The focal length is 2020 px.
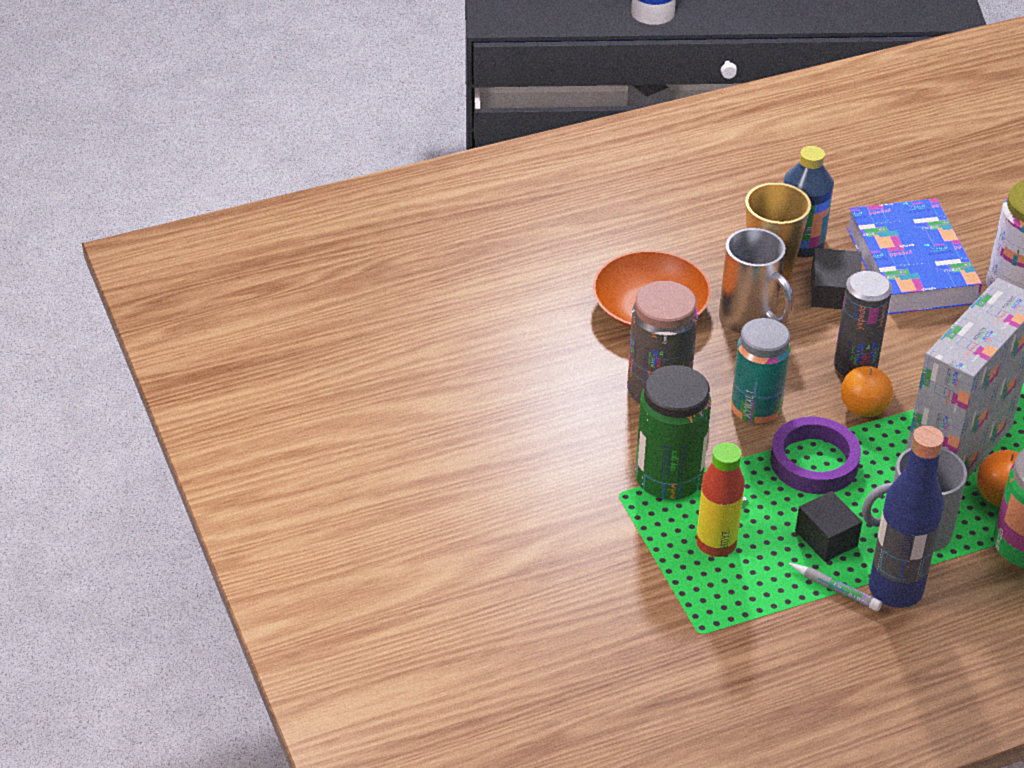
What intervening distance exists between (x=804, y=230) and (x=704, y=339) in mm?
212

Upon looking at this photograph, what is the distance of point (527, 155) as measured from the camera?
2.75m

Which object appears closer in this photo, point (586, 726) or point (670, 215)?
point (586, 726)

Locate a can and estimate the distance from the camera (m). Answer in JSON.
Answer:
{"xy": [862, 321], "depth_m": 2.363}

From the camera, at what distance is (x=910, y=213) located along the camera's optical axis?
2612 millimetres

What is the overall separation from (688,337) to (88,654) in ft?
4.11

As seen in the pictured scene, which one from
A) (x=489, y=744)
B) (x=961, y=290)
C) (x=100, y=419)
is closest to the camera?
(x=489, y=744)

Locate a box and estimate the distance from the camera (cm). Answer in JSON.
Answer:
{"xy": [975, 376], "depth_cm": 214.9}

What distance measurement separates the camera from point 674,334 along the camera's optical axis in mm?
2304

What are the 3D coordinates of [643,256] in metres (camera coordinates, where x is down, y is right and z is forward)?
(-0.161, 0.166, 2.553)

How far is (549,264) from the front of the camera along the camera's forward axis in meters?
2.58

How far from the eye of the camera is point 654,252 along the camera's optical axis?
8.373 feet

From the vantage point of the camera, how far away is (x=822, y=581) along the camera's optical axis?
2.19 metres

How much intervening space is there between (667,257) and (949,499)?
544 mm

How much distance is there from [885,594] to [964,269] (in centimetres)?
54.5

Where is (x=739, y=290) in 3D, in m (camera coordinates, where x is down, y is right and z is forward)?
(-0.113, 0.275, 2.448)

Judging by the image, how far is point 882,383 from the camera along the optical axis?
2.35 metres

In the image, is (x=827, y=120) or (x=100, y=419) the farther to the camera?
(x=100, y=419)

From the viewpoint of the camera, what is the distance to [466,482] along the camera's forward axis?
230.4 cm
